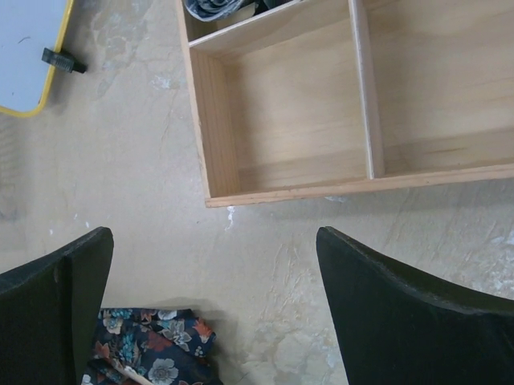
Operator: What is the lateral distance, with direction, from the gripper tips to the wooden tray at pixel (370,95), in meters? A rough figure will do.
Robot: 0.09 meters right.
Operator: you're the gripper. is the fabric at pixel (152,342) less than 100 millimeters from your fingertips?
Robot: No.
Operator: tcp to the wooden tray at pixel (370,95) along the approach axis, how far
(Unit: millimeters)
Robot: ~89 millimeters.
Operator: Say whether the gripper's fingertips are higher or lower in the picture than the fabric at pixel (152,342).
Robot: Higher.
